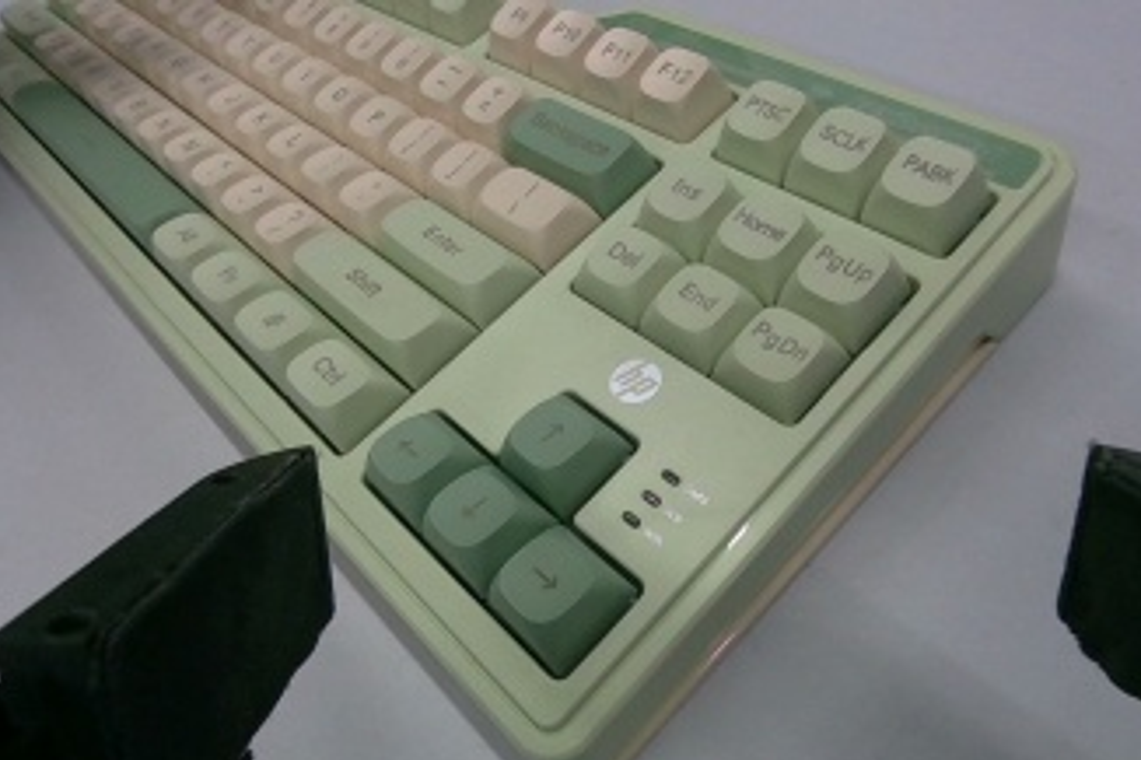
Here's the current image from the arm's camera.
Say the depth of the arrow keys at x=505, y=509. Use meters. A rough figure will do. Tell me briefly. Along the camera's viewing axis, the arrow keys at x=505, y=509 is 0.13 meters out.
